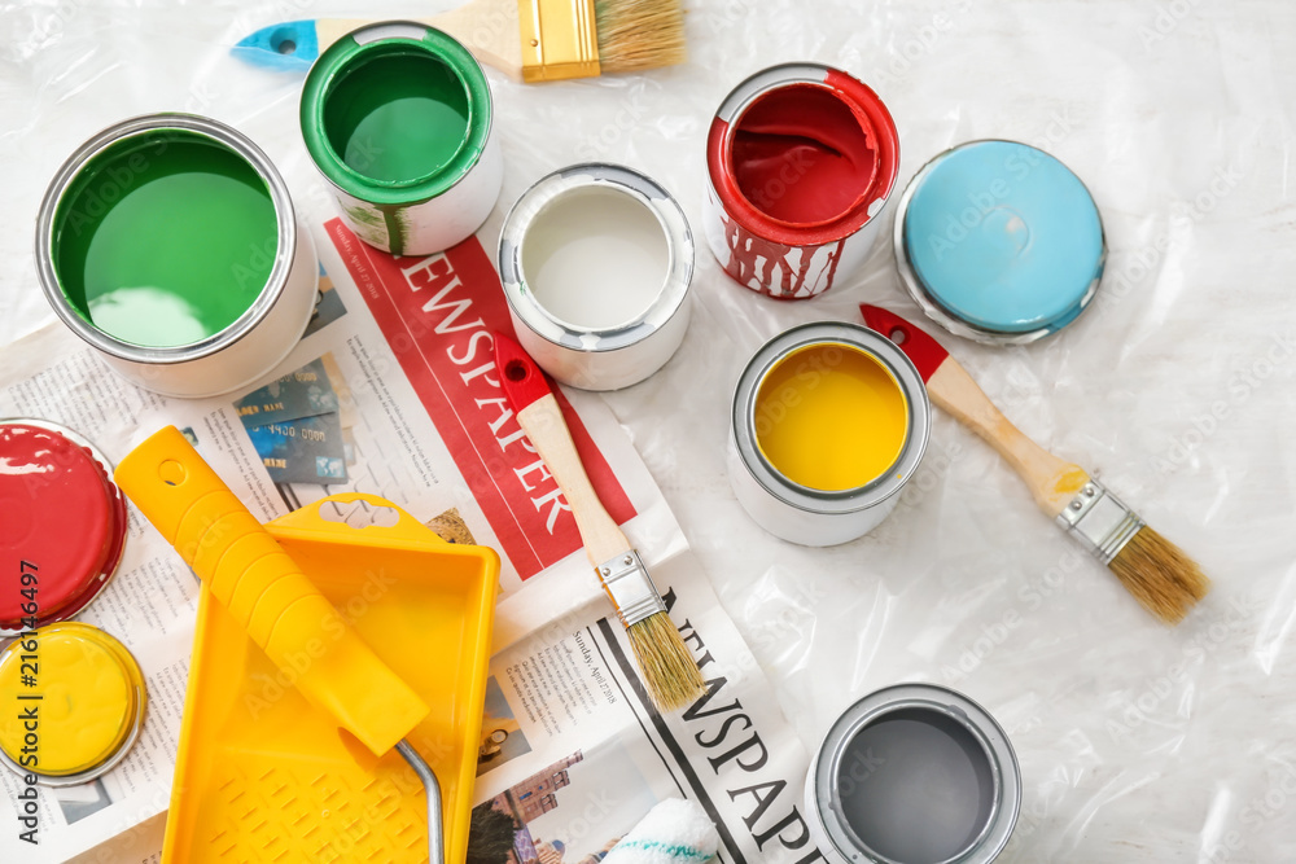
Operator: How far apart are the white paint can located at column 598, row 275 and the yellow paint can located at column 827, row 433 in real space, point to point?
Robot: about 12.7 cm
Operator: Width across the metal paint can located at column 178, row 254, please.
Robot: about 11.4 cm
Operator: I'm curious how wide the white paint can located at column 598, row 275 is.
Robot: about 8.5 cm
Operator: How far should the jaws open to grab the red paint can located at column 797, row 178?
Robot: about 8.3 cm
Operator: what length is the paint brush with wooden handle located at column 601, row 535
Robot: about 18.7 cm
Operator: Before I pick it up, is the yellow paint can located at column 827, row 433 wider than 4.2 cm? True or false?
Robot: true
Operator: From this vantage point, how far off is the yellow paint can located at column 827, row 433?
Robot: about 57.6 cm
